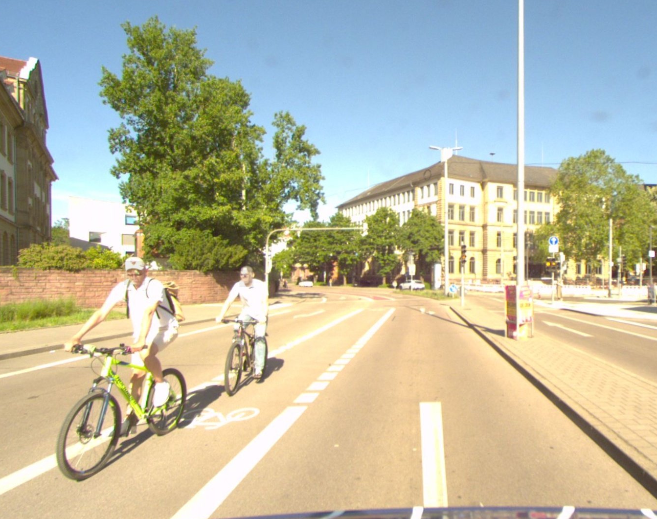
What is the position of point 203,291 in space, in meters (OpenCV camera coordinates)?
(-8.04, 2.31, 33.06)

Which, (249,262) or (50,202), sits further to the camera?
(50,202)

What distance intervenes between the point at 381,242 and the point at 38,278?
55.9m

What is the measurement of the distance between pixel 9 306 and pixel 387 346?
1652 cm

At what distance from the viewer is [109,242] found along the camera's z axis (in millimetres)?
85815

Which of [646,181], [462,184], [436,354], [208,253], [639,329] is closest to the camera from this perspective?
[436,354]

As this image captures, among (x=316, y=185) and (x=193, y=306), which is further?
(x=316, y=185)

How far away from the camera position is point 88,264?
27468 millimetres

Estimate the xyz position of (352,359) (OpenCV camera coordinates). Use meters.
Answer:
(0.62, 2.19, 9.75)

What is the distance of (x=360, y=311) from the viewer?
24.4 metres

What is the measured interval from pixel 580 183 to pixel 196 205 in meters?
52.6

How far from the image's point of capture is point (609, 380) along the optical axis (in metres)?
5.77

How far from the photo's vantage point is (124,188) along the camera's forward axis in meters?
38.3

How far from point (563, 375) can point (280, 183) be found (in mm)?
31872

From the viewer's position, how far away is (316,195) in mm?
35533

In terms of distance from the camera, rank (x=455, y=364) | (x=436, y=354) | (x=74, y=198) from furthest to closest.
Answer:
(x=74, y=198)
(x=436, y=354)
(x=455, y=364)

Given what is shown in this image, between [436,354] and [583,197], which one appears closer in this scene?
[436,354]

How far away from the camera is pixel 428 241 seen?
6462cm

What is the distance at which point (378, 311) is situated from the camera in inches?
938

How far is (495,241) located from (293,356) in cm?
7208

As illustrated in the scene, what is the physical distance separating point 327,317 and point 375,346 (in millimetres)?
10245

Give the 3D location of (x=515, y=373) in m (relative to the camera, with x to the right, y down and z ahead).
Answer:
(3.20, 1.93, 6.99)

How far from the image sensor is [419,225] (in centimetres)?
6694
